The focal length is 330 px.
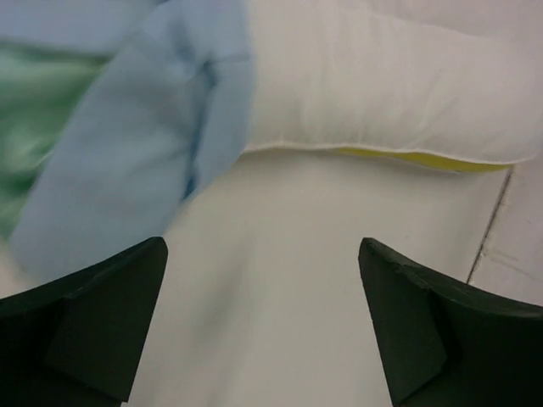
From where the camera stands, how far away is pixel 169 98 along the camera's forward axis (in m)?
0.172

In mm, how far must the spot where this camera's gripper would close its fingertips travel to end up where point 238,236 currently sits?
147

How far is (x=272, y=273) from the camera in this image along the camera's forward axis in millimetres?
310

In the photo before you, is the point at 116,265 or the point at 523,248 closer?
the point at 116,265

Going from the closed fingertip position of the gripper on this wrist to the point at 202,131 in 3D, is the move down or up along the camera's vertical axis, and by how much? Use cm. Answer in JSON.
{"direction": "up", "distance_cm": 5.8}

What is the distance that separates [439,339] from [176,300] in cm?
24.3

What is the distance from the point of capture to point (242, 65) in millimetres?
182

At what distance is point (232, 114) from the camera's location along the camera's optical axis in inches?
7.28

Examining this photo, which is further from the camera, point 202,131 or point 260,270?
point 260,270

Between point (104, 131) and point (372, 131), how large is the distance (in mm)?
170

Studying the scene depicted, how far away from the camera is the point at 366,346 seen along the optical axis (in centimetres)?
36.1

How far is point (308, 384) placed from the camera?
13.43 inches

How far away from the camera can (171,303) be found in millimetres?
281

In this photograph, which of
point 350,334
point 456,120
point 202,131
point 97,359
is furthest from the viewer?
point 350,334

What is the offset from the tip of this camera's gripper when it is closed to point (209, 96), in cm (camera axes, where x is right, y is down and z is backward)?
(-3.0, -7.8, -3.2)

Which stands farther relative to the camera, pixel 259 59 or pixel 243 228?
pixel 243 228

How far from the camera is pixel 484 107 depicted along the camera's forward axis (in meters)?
0.260

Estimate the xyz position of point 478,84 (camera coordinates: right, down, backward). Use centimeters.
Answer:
(16.0, -9.7, -25.6)

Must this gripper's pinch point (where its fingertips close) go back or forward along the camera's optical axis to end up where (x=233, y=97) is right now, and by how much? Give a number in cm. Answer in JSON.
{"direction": "forward", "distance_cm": 3.4}

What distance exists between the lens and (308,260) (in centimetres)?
32.2

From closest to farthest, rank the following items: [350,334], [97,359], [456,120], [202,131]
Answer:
[97,359], [202,131], [456,120], [350,334]

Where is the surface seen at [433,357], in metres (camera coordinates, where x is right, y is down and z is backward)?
(0.040, 0.037, -0.081)

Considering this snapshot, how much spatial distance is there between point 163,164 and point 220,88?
0.052 metres

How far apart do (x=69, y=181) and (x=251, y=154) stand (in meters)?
0.150

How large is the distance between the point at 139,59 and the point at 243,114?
0.059 metres

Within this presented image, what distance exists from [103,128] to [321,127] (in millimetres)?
127

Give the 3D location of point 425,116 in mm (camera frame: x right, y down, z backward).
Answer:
(113, -68, -245)
